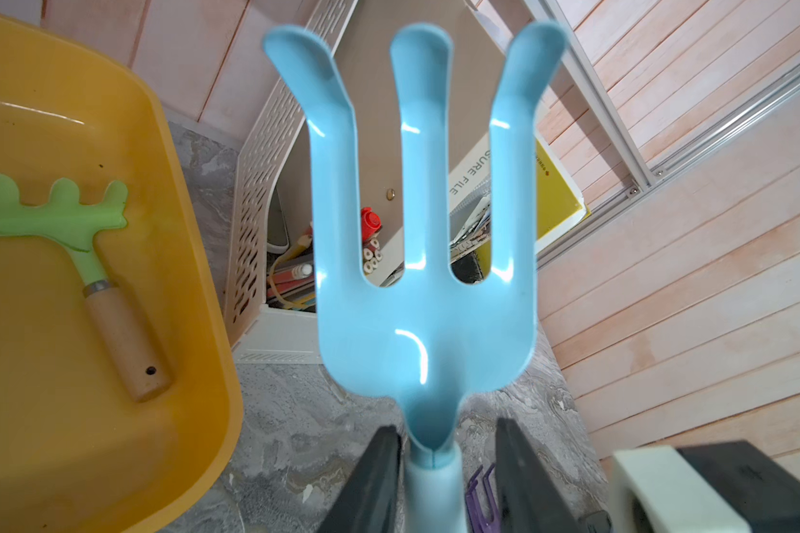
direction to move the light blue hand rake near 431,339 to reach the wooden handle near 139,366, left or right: left
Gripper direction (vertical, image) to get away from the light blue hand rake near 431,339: down.
